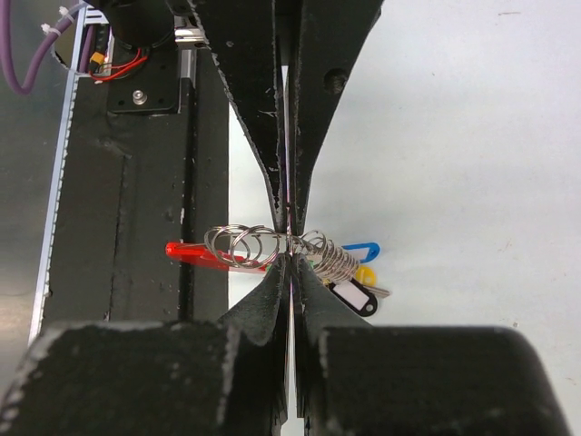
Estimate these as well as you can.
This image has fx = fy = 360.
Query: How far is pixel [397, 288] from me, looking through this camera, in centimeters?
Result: 31.4 centimeters
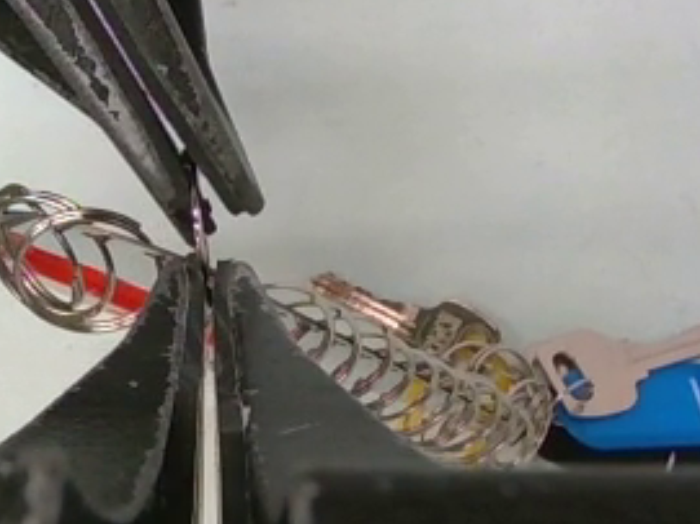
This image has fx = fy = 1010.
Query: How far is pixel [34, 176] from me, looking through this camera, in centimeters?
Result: 30.7 centimeters
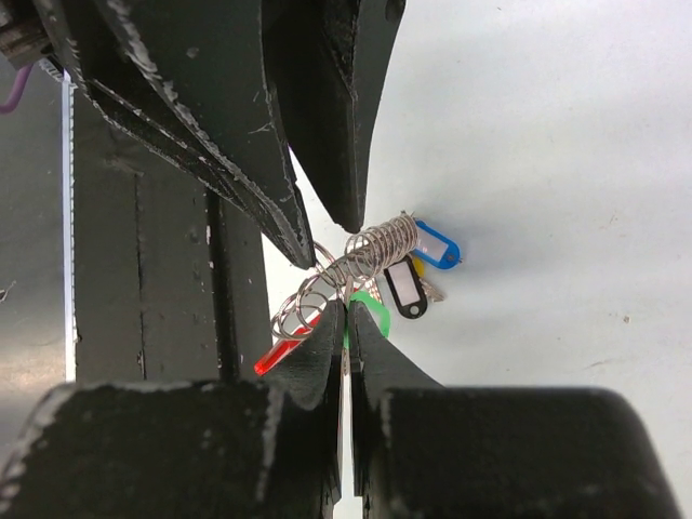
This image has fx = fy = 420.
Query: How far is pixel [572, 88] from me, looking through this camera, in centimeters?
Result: 31.8 centimeters
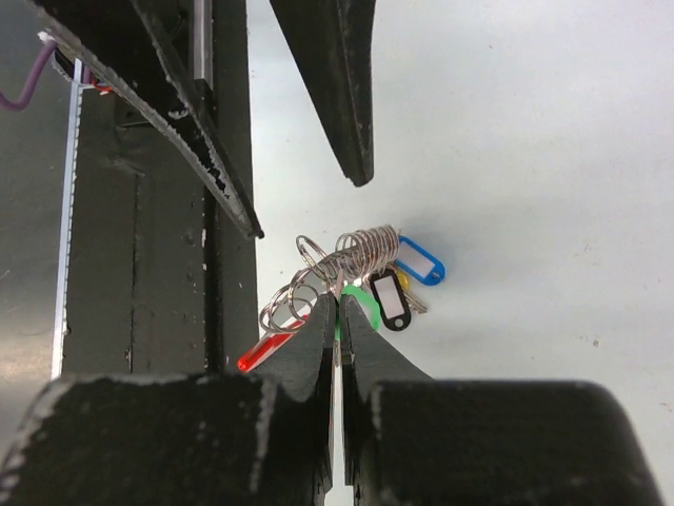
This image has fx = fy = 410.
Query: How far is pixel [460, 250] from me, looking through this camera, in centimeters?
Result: 32.0 centimeters
